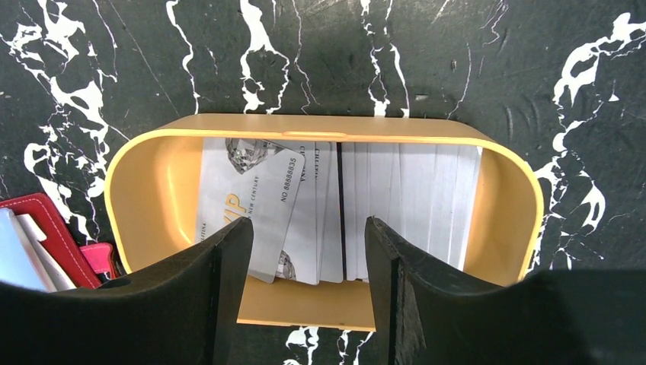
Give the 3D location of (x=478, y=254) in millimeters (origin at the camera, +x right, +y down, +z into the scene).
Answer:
(84, 37, 178)

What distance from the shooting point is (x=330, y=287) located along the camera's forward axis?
18.7 centimetres

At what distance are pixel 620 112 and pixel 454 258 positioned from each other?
0.105 metres

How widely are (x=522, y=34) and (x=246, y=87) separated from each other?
13.0 centimetres

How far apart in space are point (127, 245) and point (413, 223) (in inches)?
5.57

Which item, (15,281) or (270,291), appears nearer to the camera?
(270,291)

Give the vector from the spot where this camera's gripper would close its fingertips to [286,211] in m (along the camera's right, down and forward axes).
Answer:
(-0.011, -0.004, 0.020)

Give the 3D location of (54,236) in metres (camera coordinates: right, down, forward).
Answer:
(-0.169, 0.032, 0.205)

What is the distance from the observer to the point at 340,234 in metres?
0.173

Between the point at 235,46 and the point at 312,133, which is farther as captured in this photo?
the point at 235,46

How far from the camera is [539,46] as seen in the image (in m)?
0.148

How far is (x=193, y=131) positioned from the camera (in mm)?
130

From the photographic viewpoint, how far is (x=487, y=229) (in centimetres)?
17.3

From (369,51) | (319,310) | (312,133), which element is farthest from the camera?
(319,310)

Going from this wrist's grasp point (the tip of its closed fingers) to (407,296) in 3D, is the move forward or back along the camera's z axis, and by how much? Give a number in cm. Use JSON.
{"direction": "back", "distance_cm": 7.2}

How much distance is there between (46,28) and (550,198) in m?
0.272

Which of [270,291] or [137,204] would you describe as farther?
[270,291]

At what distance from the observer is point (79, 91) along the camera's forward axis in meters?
0.172

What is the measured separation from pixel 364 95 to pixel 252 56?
0.188ft

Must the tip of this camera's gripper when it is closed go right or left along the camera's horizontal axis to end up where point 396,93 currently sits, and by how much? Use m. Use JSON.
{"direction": "right", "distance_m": 0.043}

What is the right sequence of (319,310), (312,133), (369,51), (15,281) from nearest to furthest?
(312,133)
(369,51)
(319,310)
(15,281)

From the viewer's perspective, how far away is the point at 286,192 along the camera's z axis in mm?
165

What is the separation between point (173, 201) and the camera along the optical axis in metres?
0.186

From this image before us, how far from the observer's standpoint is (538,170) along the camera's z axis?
17.1cm

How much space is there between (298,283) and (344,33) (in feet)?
0.443

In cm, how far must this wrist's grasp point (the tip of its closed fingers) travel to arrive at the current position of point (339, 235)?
3.0

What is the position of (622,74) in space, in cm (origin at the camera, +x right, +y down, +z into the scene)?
(13.7, -5.1, 15.0)
